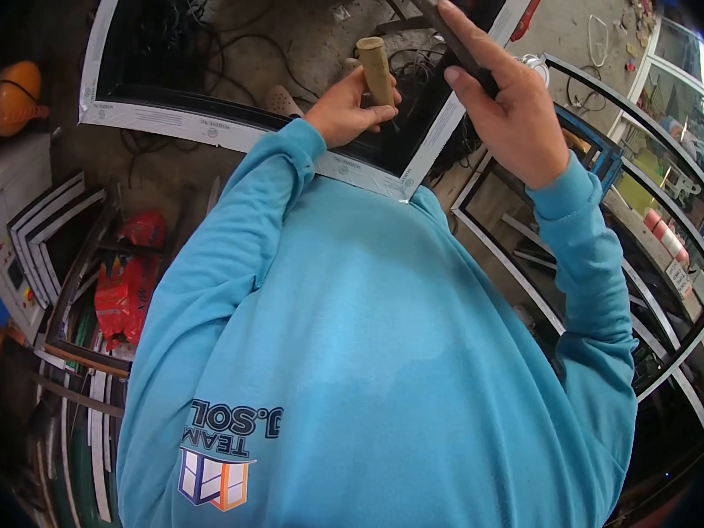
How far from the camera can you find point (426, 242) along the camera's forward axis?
27.8 cm

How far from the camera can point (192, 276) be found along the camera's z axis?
0.231 metres

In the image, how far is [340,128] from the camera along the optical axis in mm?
271

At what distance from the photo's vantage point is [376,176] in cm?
40.2

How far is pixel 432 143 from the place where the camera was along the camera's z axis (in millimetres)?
373

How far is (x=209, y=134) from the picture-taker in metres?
0.294

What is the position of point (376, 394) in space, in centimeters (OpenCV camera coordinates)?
(1.6, 8.8, 16.5)

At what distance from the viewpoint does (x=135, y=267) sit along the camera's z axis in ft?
3.273

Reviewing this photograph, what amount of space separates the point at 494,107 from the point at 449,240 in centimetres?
19.1

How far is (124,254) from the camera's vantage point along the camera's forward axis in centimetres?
96.5

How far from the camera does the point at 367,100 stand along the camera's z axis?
0.294 metres

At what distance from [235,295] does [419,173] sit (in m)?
0.326

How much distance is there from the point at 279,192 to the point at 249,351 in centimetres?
15.9

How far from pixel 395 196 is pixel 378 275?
241mm

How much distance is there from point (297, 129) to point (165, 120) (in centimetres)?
20.4

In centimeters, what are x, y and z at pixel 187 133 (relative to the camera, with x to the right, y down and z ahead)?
(-22.2, -17.3, 28.3)

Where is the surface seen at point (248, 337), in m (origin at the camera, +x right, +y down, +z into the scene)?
(-0.084, 0.060, 0.202)

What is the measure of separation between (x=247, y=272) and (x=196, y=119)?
0.225 m
